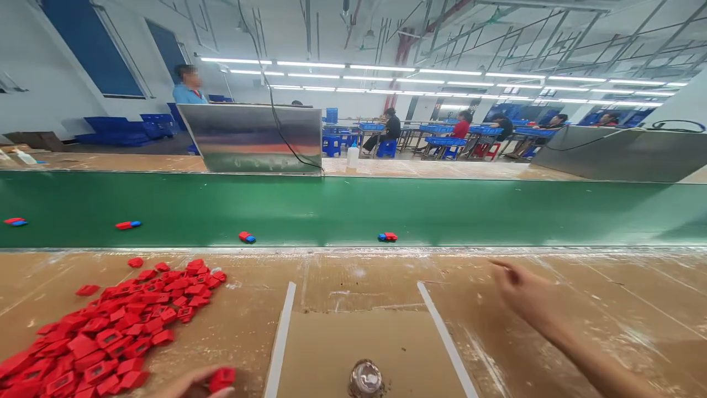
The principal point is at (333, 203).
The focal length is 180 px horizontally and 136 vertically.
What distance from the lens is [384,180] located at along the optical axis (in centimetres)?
100.7

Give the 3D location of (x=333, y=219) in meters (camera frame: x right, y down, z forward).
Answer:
(-0.002, 0.152, 1.228)

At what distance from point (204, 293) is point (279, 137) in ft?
2.624

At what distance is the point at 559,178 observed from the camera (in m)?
1.258

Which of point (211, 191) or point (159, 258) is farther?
point (211, 191)

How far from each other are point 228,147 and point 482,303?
45.55 inches

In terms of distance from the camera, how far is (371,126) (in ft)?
10.892

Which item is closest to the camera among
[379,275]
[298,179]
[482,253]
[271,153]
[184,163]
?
[379,275]

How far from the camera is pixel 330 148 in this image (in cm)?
360.0

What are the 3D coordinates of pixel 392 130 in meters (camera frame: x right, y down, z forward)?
(1.198, -1.924, 3.567)

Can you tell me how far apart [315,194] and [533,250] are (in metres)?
0.934

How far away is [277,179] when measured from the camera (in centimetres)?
99.3

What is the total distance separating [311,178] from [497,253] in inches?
33.94

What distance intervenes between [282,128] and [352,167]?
478 mm

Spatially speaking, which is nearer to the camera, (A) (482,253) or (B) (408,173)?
(A) (482,253)

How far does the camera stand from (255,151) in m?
0.882

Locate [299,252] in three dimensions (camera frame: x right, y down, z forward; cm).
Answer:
(-8.9, 17.0, 45.6)

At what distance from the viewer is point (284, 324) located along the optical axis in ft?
0.996

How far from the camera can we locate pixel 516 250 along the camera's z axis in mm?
511

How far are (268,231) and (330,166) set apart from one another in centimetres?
76.0

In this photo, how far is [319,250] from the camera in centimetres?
46.4

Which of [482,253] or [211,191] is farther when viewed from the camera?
[211,191]

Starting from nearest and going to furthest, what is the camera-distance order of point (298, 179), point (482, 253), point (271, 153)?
1. point (482, 253)
2. point (271, 153)
3. point (298, 179)
